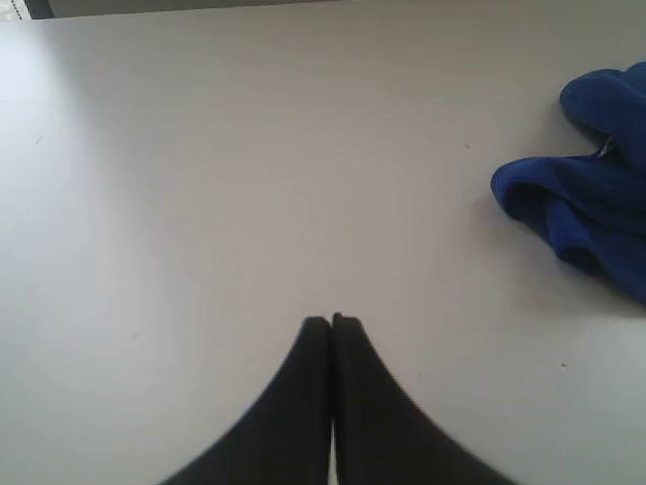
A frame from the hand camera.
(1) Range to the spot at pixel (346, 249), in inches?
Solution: 12.4 in.
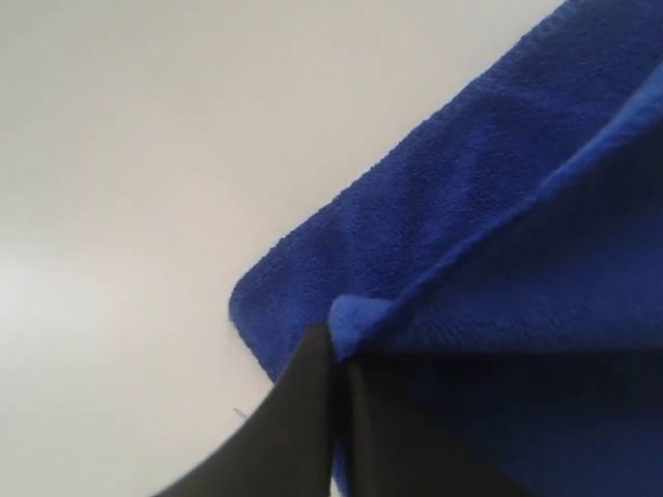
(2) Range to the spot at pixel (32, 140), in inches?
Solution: 9.3 in.
